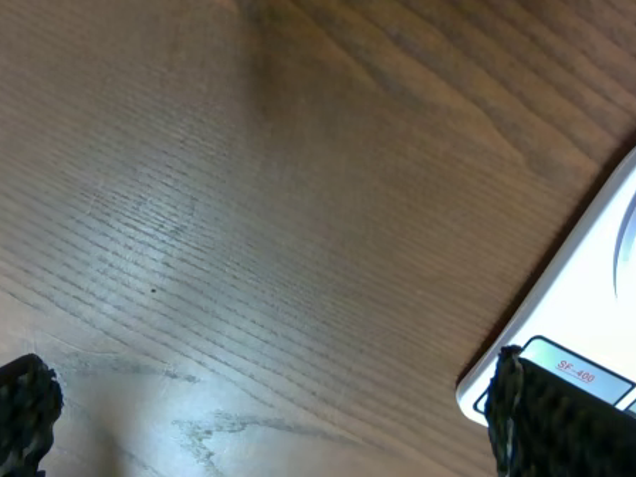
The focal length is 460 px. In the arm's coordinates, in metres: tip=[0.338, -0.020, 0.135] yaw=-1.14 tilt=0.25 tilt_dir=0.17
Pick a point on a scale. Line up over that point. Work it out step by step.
Scale: pixel (598, 327)
Going straight down, the gripper lands at: (254, 228)
Error right in the picture ≈ 0.172 m
Error up in the picture ≈ -0.046 m
Picture right, in the arm's axes = (cos(yaw), sin(yaw)) = (cos(-1.14), sin(-1.14)) = (0.418, -0.909)
Picture up, in the arm's axes = (-sin(yaw), cos(yaw)) = (0.909, 0.418)
Move = error right × picture right + error up × picture up = 0.172 × (0.418, -0.909) + (-0.046) × (0.909, 0.418) = (0.030, -0.176) m
New position = tip + move = (0.338, -0.020) + (0.030, -0.176) = (0.368, -0.196) m
Distance to move = √(0.030² + (-0.176)²) = 0.179 m
Already lined up (within 0.02 m)? 0.179 ≥ 0.02, so no
